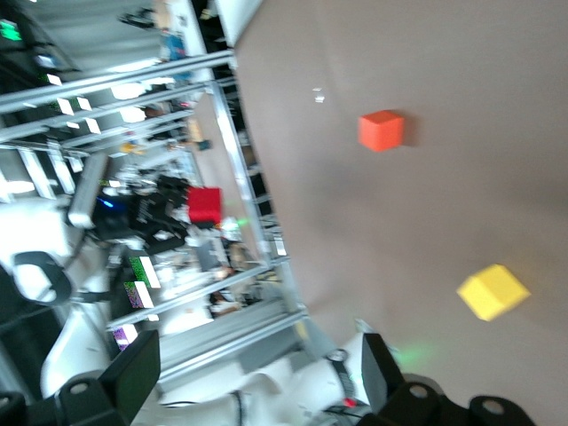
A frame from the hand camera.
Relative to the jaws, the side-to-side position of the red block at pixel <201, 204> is 97 mm left.
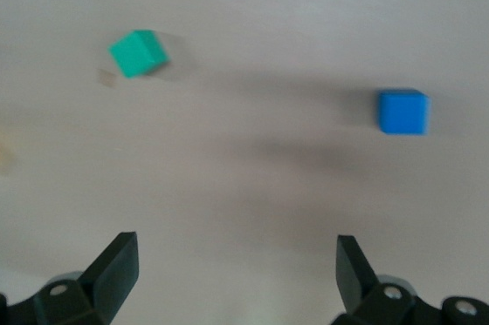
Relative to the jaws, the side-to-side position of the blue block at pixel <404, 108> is 187 mm right.
